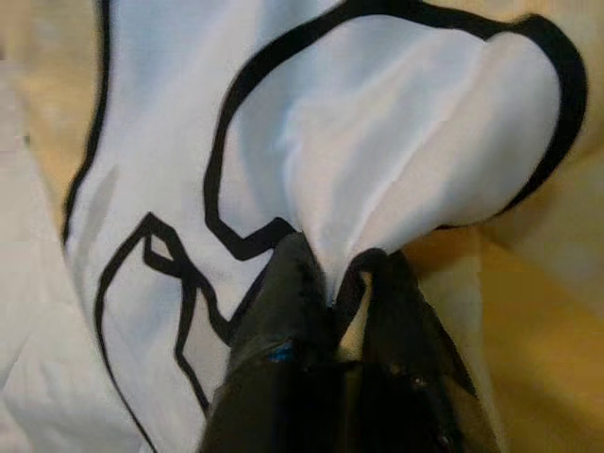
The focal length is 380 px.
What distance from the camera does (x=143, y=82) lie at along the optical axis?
127 mm

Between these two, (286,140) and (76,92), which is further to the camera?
(76,92)

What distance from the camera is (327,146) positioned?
89 mm

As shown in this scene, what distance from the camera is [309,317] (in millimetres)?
64

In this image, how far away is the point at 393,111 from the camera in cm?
8.2

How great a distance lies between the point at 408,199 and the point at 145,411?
13.7cm

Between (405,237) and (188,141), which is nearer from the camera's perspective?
(405,237)

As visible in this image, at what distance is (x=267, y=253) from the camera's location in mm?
103

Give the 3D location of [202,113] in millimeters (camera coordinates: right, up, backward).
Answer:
(-28, 32, -110)

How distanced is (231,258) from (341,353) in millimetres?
54

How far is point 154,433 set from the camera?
0.15m

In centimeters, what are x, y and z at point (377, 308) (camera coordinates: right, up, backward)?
(1.4, -1.5, -6.7)

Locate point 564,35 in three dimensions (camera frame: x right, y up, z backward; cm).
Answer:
(4.8, 3.4, -6.8)

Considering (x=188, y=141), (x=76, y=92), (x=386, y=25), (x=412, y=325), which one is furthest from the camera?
(x=76, y=92)

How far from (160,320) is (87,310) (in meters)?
0.04

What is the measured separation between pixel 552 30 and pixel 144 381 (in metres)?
0.16

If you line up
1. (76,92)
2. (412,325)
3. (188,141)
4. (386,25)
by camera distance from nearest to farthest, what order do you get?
(412,325)
(386,25)
(188,141)
(76,92)

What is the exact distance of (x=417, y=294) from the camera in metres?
0.07

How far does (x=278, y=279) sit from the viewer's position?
0.07m

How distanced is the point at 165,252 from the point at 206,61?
6.2 centimetres

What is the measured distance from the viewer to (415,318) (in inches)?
2.56

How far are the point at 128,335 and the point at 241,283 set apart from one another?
0.07 meters

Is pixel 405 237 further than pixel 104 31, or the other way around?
pixel 104 31
